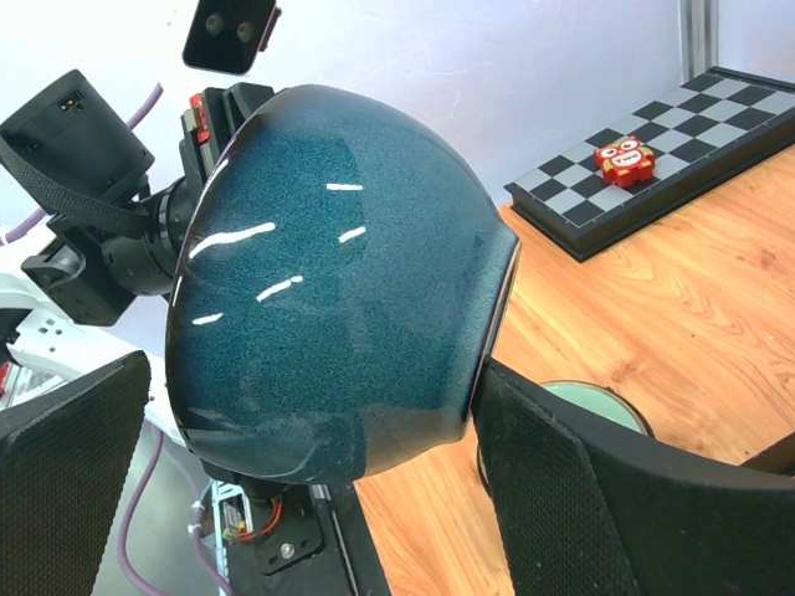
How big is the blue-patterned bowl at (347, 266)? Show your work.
Physical size ≈ 9.8 cm
Edge pixels: (278, 481), (395, 110)
Size in pixels = √((395 − 278)² + (481 − 110)²) = 389 px
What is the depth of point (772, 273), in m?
0.503
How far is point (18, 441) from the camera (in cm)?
8.7
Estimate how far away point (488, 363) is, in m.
0.136
